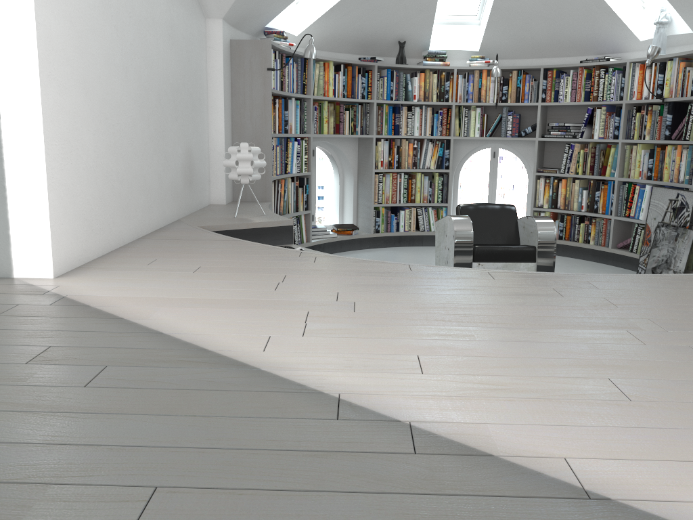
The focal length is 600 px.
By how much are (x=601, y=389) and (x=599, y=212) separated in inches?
209

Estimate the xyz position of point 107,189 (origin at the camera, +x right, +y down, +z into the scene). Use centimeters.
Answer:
(-117, -26, 295)

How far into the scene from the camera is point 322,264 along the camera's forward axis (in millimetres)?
2791

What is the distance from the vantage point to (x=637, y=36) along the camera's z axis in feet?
19.5

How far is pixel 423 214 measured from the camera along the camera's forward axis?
7044mm

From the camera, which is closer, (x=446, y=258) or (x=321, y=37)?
(x=446, y=258)

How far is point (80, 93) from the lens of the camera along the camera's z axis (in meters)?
2.65

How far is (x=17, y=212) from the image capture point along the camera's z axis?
7.85 feet

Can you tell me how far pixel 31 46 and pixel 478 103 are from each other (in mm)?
5294

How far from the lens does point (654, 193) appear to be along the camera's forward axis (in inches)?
221

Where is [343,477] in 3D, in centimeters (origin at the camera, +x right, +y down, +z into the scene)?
(-1, 42, 107)

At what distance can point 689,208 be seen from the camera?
516 centimetres

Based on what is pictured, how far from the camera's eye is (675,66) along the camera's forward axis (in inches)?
213

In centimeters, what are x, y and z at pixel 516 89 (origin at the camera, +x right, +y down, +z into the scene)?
(188, -170, 667)

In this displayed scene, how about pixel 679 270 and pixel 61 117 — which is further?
pixel 679 270

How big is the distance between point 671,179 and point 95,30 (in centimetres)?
500

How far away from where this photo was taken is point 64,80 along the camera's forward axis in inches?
98.4

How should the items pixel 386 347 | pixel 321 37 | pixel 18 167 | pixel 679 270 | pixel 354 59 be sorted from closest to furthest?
pixel 386 347
pixel 18 167
pixel 679 270
pixel 321 37
pixel 354 59

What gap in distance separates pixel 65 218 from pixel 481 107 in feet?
17.4

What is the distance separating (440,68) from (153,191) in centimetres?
416

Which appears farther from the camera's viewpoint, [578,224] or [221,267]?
[578,224]

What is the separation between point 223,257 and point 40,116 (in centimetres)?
100

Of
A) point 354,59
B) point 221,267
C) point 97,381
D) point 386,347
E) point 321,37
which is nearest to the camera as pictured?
point 97,381
